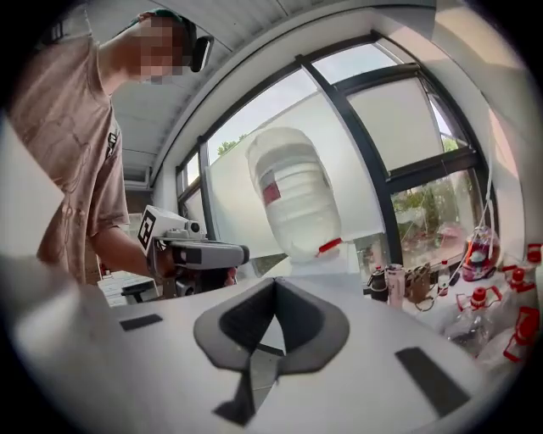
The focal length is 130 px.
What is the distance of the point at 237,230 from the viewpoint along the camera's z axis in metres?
1.33

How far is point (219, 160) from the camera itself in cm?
145.6

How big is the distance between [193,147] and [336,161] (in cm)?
210.0

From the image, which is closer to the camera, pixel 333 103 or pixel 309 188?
pixel 309 188

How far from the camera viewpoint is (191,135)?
4.890 feet

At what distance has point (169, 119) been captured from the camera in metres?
1.28

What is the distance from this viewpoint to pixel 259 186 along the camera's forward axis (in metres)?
0.45

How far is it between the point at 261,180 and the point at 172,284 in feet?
1.21

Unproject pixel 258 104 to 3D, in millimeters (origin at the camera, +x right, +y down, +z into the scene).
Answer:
(-170, -1202, 1139)

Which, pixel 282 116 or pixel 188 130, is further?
pixel 188 130

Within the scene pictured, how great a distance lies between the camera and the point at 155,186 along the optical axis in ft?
7.03

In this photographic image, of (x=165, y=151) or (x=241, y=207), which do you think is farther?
(x=165, y=151)

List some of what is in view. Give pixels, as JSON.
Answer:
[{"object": "tall windows", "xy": [407, 144]}]

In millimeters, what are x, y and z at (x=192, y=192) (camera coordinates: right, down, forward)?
(-1277, -351, 1800)

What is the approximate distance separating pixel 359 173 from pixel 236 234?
1.24 metres

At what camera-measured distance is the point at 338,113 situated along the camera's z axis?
691mm

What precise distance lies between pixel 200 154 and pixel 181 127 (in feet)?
1.73

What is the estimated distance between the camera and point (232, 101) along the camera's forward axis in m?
1.21
